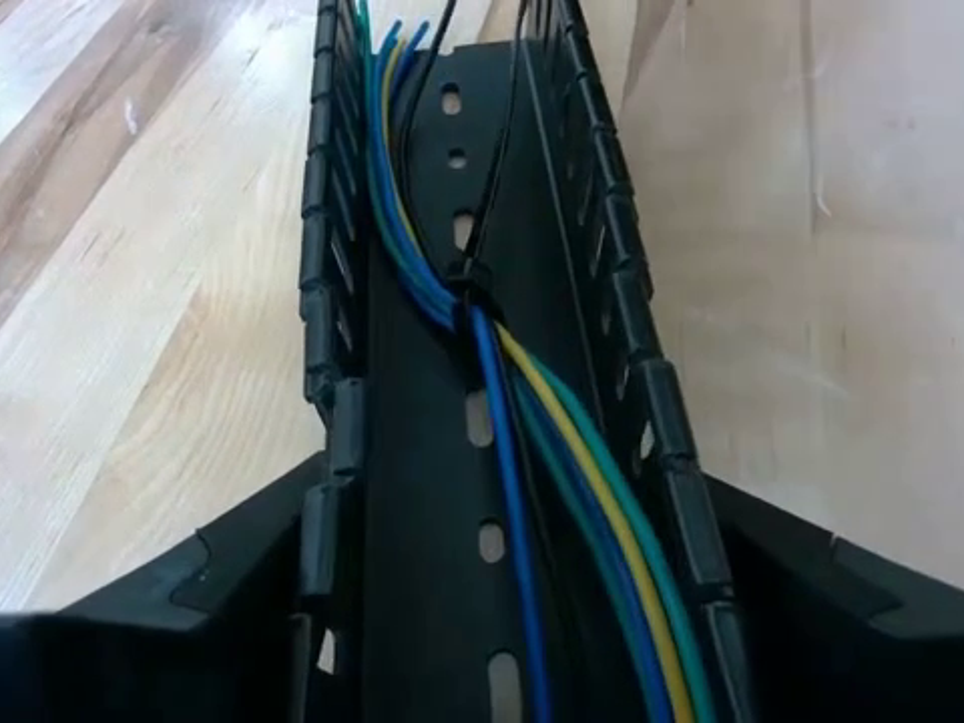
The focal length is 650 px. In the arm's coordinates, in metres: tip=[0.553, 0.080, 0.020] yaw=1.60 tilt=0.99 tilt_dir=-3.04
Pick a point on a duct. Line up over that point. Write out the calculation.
Duct: at (414, 442)
Going straight down, the gripper lands at: (496, 491)
Gap right in the image ≈ -0.015 m
Gap up in the image ≈ 0.011 m
Image right, in the arm's axes = (cos(yaw), sin(yaw)) = (cos(1.60), sin(1.60)) = (-0.029, 1.000)
Image up, in the arm's axes = (-sin(yaw), cos(yaw)) = (-1.000, -0.029)
Move = gap right × image right + gap up × image up = -0.015 × (-0.029, 1.000) + 0.011 × (-1.000, -0.029) = (-0.011, -0.015) m
Target = tip + move = (0.553, 0.080) + (-0.011, -0.015) = (0.542, 0.065) m
Distance to move = √((-0.011)² + (-0.015)²) = 0.019 m
Lined up to begin with (within 0.02 m)? 0.019 < 0.02, so yes
